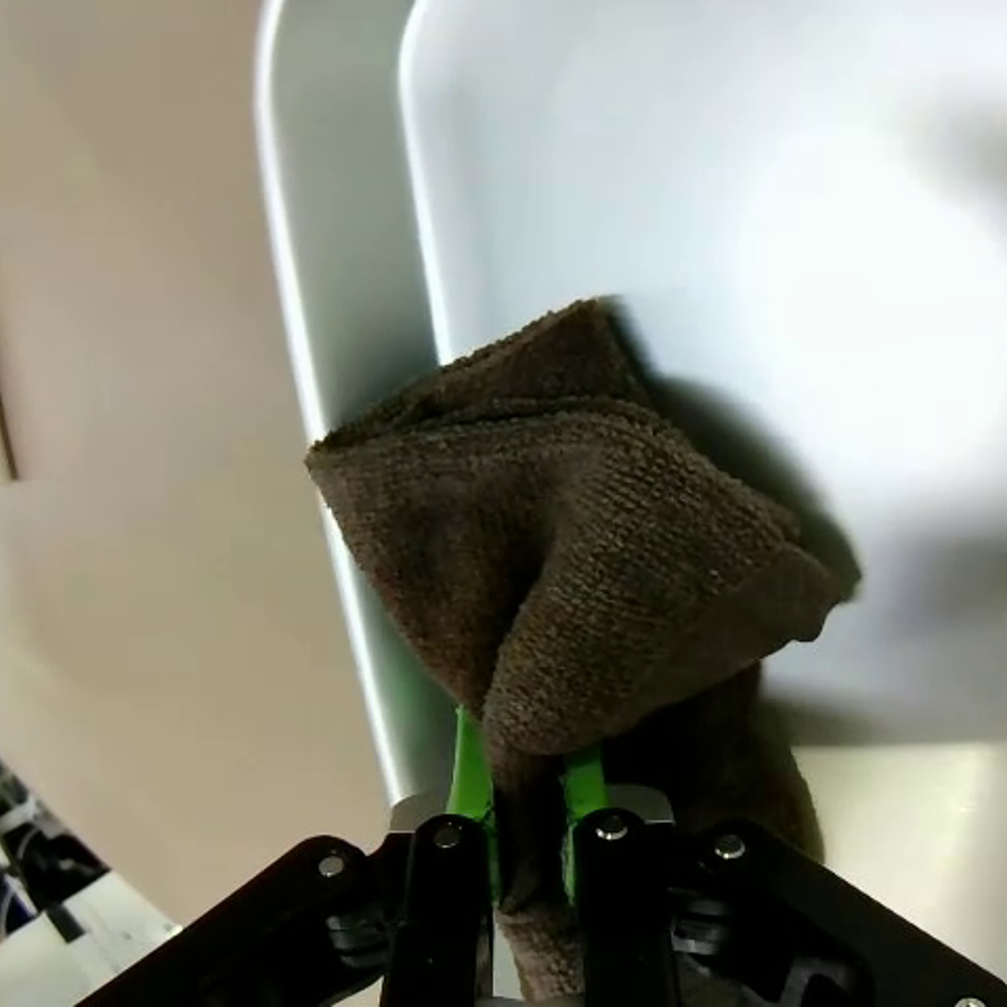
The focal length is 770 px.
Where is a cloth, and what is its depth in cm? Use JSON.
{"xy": [586, 577], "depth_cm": 11.1}
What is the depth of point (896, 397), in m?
0.106
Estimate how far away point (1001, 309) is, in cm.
9.2
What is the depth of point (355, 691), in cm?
21.3
